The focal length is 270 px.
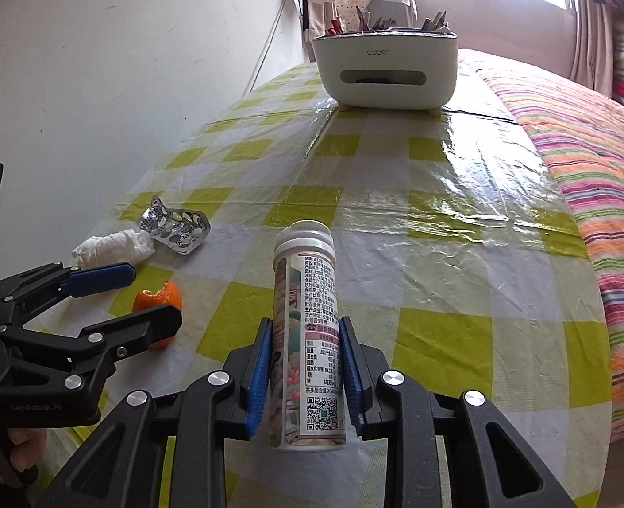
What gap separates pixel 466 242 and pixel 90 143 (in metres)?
0.666

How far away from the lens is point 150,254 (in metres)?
0.217

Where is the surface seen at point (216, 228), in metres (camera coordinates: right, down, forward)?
(-0.082, -0.022, 0.225)

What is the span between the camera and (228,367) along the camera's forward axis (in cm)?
8.3

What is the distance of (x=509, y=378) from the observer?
0.103 metres

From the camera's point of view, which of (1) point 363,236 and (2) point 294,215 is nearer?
(1) point 363,236

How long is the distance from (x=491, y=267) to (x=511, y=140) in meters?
0.229

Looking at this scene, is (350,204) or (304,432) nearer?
(304,432)

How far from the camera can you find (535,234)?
158mm

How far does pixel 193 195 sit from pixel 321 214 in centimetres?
15.6

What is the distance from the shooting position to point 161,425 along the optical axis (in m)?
0.059

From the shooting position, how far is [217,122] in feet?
1.482

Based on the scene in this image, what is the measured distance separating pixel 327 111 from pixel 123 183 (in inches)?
19.09

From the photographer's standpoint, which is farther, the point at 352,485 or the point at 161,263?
the point at 161,263

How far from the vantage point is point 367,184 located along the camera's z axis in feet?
0.749

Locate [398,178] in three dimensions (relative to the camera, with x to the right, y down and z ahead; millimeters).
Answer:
(76, -66, 227)

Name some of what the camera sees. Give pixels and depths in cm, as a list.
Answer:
- white-capped printed plastic tube (306, 325): 10.0 cm

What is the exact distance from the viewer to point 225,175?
289 mm
